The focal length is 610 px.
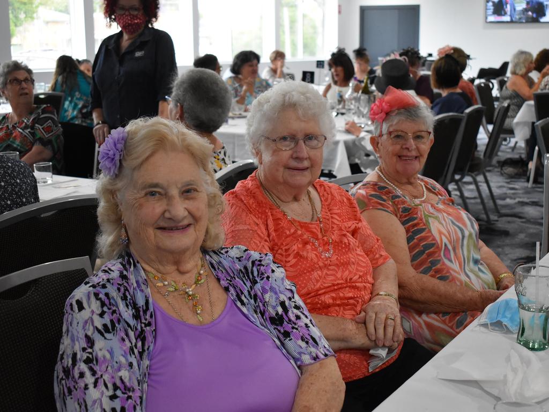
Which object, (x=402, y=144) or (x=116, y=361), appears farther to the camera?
(x=402, y=144)

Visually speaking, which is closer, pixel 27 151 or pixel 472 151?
pixel 27 151

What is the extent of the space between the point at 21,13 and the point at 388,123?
8.10m

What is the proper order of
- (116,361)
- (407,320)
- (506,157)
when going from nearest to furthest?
(116,361) < (407,320) < (506,157)

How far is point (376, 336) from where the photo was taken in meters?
1.77

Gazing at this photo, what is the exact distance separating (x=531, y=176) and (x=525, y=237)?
2.06m

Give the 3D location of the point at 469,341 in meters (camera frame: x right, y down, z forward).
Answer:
(0.46, 0.32, 1.44)

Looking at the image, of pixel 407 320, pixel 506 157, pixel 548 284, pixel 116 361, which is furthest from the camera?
pixel 506 157

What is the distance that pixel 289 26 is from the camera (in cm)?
1477

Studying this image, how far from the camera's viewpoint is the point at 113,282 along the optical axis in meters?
1.29

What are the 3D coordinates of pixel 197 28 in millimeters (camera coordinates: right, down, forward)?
(-1474, -3405, 11781)

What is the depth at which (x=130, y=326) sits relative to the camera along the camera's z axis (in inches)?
49.6

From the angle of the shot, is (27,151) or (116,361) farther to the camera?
(27,151)

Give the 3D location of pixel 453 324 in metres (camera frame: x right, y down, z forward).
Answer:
(0.61, 0.40, 2.08)

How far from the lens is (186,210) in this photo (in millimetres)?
1413

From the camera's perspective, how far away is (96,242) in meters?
1.92

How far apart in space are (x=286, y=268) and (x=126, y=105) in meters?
2.45

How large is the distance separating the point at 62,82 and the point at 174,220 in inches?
200

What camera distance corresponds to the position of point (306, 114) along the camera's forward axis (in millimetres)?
1930

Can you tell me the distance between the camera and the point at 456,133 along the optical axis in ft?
14.3

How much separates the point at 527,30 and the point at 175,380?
47.4ft

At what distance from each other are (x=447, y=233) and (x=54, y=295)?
57.1 inches

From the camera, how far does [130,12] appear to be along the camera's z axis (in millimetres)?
3766
